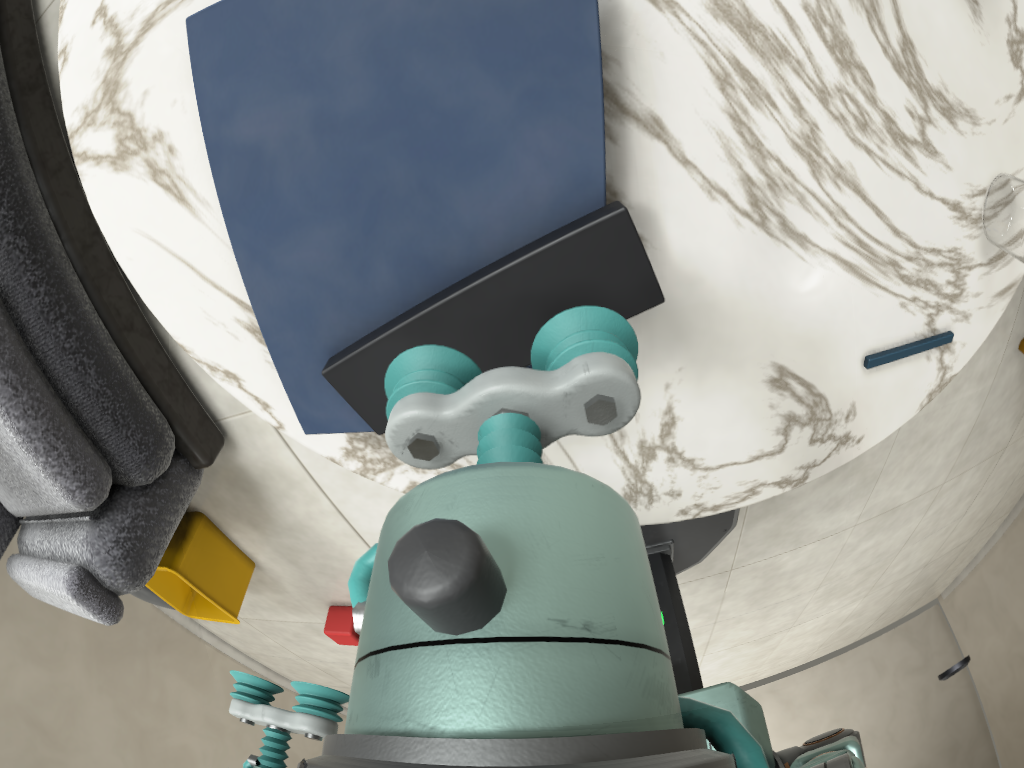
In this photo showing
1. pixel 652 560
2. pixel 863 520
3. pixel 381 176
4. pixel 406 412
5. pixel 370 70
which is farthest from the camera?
pixel 863 520

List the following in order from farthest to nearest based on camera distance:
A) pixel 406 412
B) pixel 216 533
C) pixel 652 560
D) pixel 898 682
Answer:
1. pixel 898 682
2. pixel 216 533
3. pixel 652 560
4. pixel 406 412

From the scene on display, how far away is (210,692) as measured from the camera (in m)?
1.817

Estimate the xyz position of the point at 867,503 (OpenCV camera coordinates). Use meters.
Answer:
(1.408, 0.473, 1.288)

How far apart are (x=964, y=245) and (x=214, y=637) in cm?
347.6

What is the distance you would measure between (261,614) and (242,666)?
1.107m

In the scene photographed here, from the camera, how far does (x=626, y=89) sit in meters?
0.204

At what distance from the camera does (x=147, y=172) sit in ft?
0.687

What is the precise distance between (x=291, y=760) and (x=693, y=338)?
386.0cm

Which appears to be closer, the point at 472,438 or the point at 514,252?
the point at 472,438

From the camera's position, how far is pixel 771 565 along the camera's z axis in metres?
1.482

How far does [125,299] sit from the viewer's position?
0.708 meters

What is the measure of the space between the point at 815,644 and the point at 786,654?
0.962 ft

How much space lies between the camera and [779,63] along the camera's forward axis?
0.602ft

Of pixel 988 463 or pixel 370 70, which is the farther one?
pixel 988 463

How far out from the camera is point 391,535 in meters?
0.066

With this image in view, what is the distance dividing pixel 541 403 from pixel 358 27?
20.1 centimetres

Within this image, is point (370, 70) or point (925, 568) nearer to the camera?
point (370, 70)

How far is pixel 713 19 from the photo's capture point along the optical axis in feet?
0.567

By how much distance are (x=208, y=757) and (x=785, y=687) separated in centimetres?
494.5

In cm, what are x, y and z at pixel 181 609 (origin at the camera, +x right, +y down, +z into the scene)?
(-132.5, 90.4, 123.7)

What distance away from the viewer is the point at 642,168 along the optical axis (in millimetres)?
232

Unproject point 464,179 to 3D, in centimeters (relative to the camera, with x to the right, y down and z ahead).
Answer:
(-2.4, -10.4, 20.5)
